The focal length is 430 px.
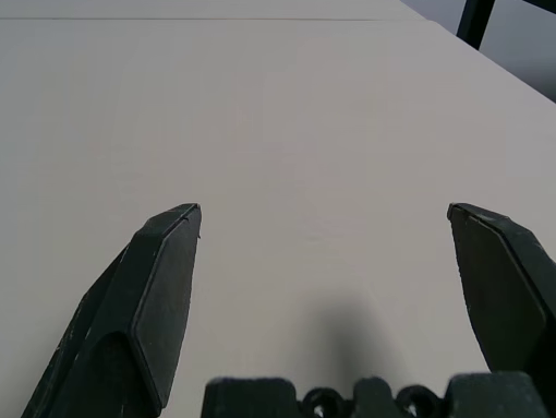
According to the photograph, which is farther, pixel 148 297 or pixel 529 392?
pixel 148 297

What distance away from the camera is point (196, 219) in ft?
0.39

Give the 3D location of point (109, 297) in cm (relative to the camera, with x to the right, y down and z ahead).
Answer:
(-3.2, 1.7, 8.2)

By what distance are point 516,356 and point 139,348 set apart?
0.07 m

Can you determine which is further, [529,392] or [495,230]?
[495,230]

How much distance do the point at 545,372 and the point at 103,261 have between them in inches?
6.39

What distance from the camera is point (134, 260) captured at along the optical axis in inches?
3.59

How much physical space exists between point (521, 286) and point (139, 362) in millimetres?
76

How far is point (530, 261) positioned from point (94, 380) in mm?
86

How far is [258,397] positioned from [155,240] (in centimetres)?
4.8

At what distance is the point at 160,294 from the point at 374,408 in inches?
2.05

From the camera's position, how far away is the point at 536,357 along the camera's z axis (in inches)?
3.17

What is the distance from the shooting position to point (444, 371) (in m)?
0.15

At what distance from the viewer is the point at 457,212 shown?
0.385 feet

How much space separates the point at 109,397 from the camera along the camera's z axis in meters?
0.08

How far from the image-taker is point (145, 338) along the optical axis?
0.270ft

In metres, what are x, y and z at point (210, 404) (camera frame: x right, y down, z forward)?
(-0.009, 0.027, 0.060)

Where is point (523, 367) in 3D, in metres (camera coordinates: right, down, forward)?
(0.048, 0.031, 0.083)

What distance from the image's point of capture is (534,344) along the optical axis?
0.262ft

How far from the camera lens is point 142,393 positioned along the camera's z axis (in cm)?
8.7
